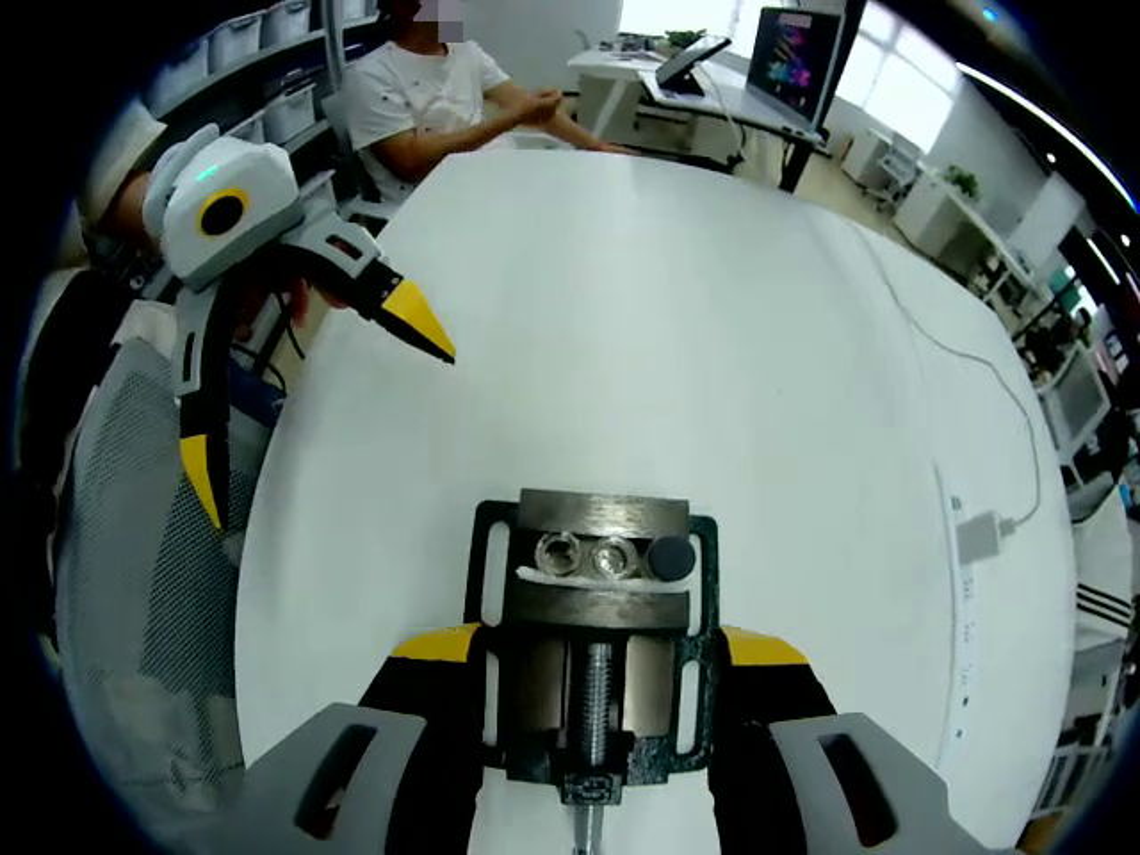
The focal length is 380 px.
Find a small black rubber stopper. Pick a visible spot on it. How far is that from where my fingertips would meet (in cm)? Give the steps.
Where the fingertips would meet: at (601, 626), depth ≈ 12.5 cm
Small black rubber stopper: at (670, 553), depth ≈ 14.1 cm
Forward = object depth - fingertip depth = 14.1 - 12.5 = 1.6 cm
Right of the fingertips ≈ 2.7 cm
Down from the fingertips ≈ -2.3 cm
Straight-line distance = √(forward² + right² + down²) = √(1.6² + 2.7² + (-2.3)²) = 3.9 cm
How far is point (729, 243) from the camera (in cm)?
33.4
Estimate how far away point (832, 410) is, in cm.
25.8
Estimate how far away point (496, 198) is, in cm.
34.0
